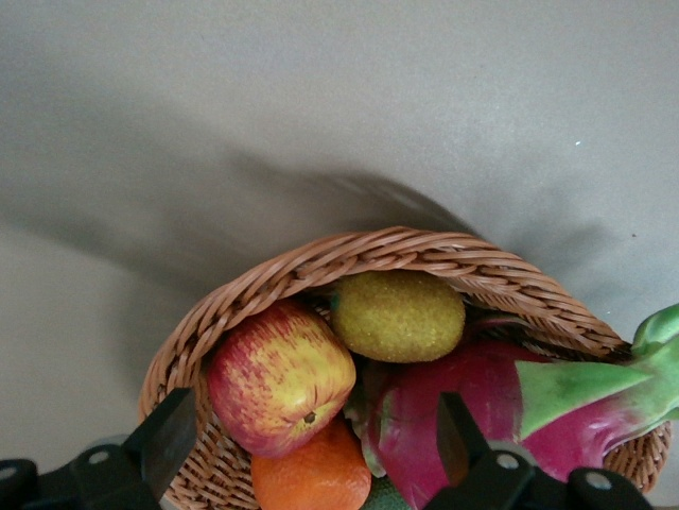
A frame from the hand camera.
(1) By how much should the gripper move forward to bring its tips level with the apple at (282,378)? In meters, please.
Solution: 0.014 m
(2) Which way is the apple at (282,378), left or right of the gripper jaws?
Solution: left
